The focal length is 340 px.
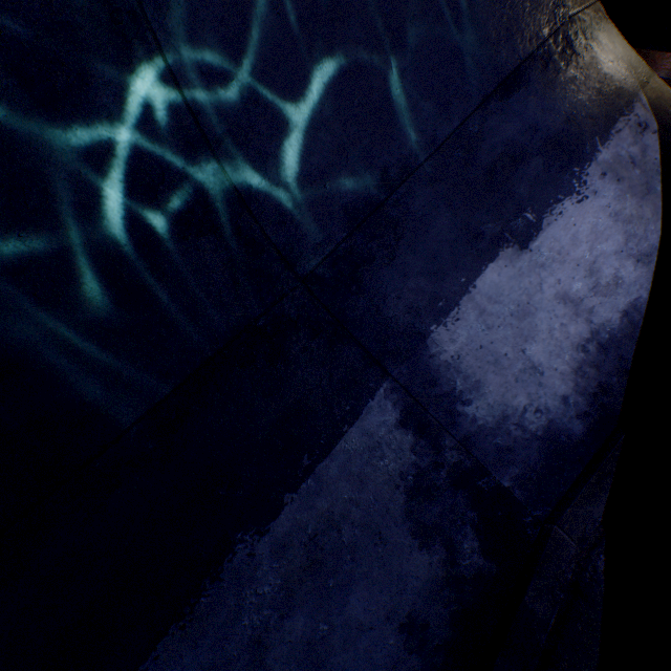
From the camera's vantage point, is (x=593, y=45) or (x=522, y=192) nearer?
(x=522, y=192)

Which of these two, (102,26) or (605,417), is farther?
(605,417)

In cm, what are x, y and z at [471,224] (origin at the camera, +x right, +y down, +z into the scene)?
(108, -88, 268)

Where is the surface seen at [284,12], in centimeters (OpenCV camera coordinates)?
(-30, -190, 197)

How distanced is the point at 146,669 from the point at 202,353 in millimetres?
1553

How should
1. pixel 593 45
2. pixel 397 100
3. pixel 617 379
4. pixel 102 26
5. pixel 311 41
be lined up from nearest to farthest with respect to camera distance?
pixel 102 26, pixel 311 41, pixel 397 100, pixel 617 379, pixel 593 45

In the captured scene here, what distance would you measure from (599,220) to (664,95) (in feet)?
5.68

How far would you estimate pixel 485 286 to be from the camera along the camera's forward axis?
2.65 meters

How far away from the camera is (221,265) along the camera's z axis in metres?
2.15

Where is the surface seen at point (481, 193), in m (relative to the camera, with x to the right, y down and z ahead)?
(1.18, -1.14, 2.70)

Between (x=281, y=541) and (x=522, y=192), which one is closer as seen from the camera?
(x=281, y=541)

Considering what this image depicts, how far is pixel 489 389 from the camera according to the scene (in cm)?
256

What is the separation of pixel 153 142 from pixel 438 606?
3.23 meters

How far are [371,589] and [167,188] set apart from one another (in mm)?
2673

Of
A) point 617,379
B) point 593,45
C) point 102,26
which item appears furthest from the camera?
point 593,45

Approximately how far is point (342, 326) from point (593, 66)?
309cm

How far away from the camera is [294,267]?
2406 millimetres

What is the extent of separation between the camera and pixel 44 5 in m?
1.39

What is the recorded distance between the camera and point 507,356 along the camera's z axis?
261 cm

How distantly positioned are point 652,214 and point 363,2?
2744 millimetres

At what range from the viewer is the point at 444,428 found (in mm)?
2494

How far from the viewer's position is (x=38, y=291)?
1648 millimetres

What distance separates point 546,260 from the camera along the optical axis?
2.72m
